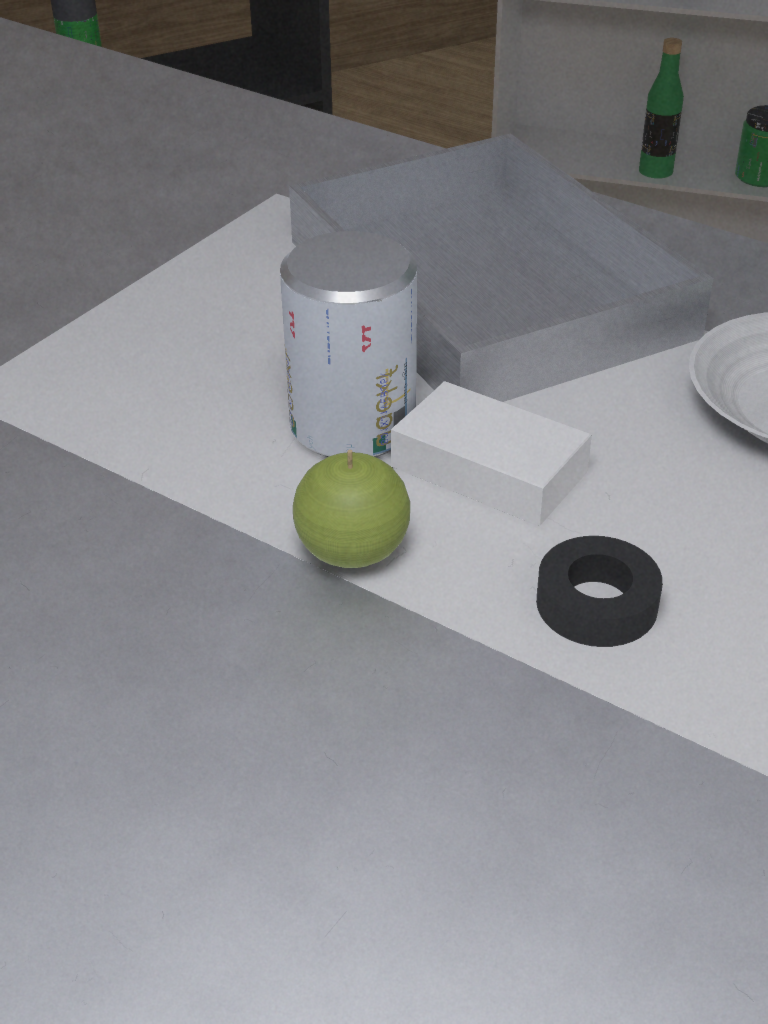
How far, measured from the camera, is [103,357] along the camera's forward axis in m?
0.848

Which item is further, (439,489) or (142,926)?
(439,489)

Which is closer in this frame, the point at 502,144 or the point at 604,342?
the point at 604,342

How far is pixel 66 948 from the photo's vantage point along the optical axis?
526 millimetres

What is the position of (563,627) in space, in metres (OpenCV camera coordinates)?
(0.087, 0.056, 0.651)

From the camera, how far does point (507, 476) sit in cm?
71.0

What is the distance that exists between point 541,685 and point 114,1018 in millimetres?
243

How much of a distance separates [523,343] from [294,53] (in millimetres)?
1347

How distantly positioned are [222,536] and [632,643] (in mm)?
223

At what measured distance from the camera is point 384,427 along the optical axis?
0.751 m

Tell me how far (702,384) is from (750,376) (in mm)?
54

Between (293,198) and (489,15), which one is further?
(489,15)

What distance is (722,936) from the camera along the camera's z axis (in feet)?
1.731

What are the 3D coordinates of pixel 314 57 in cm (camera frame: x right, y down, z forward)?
(-10.0, -65.4, 192.6)

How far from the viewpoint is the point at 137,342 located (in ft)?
2.825

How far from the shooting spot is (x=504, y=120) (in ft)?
7.885

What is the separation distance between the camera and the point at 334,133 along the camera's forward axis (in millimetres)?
1102

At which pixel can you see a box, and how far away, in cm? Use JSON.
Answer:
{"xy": [491, 452], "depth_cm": 72.4}
